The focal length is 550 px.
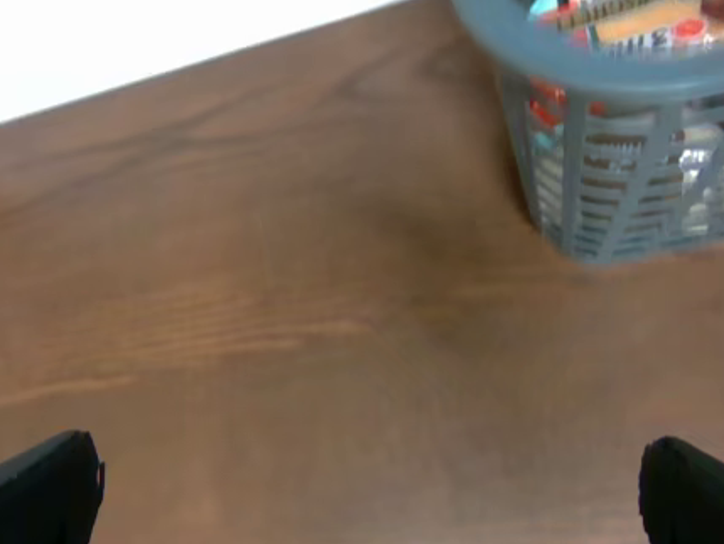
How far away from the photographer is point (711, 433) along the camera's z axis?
36.5cm

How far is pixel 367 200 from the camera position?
501 mm

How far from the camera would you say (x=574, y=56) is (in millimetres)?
178

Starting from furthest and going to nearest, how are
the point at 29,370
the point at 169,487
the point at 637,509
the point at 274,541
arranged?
the point at 29,370
the point at 169,487
the point at 274,541
the point at 637,509

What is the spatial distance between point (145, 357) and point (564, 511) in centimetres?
36.6

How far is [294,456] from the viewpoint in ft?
1.41

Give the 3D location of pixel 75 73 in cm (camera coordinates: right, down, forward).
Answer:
(-32.4, -22.4, 62.0)

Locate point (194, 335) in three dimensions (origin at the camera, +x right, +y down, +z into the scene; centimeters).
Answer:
(-14.9, 5.6, 49.2)

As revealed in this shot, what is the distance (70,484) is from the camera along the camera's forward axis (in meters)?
0.09

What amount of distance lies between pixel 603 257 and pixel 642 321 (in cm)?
5.5

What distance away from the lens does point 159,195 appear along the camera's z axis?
1.847 feet

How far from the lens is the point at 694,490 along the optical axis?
0.08 meters

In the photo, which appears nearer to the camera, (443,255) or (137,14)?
(443,255)

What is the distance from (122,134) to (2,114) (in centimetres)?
17.6

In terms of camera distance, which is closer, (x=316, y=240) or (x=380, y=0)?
(x=316, y=240)

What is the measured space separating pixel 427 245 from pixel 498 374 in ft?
0.40

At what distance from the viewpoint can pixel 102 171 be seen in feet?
1.96

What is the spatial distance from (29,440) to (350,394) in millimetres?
299

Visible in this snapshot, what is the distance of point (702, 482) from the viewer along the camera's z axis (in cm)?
7.6

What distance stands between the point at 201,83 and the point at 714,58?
546 millimetres

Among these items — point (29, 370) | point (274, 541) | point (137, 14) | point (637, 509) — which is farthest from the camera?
point (137, 14)

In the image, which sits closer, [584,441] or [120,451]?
[584,441]

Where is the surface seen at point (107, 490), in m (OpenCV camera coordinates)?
(-0.212, 0.182, 0.457)
